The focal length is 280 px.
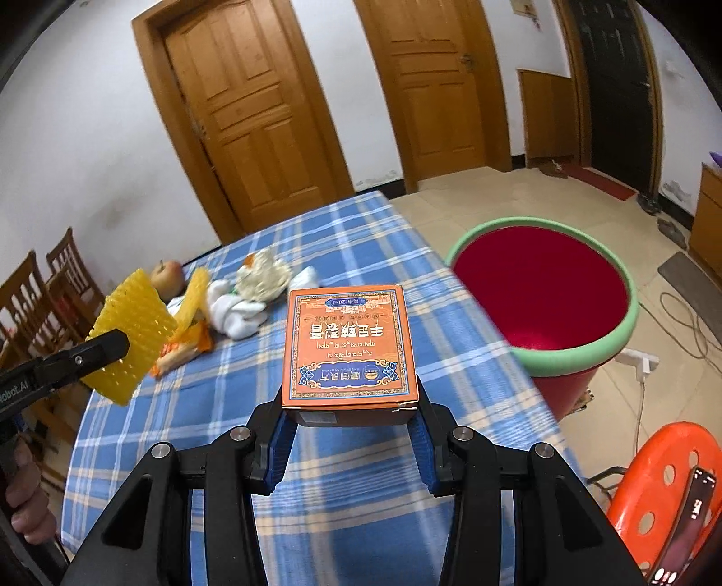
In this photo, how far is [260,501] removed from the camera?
0.485 feet

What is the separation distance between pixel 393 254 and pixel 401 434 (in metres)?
0.21

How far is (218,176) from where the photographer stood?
171.6 cm

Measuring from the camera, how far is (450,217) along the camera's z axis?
147.1cm

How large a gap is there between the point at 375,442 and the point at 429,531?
7.0cm

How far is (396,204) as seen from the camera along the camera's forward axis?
1753 mm

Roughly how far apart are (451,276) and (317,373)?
0.21 m

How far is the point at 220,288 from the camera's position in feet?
0.92

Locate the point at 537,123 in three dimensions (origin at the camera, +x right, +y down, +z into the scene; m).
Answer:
(1.510, -1.539, 1.553)

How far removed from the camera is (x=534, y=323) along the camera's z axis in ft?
1.35

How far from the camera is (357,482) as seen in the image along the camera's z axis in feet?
0.49

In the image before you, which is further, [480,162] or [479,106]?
[480,162]

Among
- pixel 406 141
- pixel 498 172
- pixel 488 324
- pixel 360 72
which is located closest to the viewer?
pixel 488 324

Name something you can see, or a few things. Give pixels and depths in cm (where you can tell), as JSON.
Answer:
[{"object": "orange stool", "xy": [668, 487]}, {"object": "orange cardboard box", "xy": [349, 347], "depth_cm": 9.1}, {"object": "table", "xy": [361, 253], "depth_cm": 33.9}]

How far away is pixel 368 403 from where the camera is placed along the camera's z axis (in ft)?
0.27

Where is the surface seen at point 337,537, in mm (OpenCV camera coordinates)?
(-10, 135, 123)

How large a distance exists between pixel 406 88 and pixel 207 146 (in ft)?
4.85

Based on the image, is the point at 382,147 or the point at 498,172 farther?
the point at 498,172
